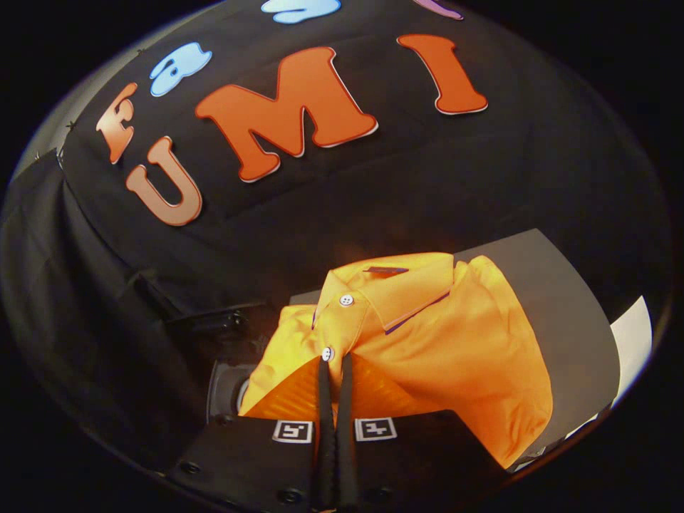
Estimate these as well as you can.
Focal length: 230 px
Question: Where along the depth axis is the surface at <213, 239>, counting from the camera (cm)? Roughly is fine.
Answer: The surface at <213, 239> appears at a camera distance of 67 cm.

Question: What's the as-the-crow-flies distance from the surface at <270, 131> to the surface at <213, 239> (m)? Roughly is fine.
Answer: The real-world distance between the surface at <270, 131> and the surface at <213, 239> is approximately 0.44 m.

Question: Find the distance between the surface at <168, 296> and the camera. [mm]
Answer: The camera sees the surface at <168, 296> at a depth of 769 mm.

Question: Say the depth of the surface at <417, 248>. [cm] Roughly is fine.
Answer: Measured from the camera, the surface at <417, 248> is 67 cm away.

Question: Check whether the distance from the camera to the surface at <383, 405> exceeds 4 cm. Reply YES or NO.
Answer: YES

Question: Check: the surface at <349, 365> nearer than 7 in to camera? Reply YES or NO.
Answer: YES

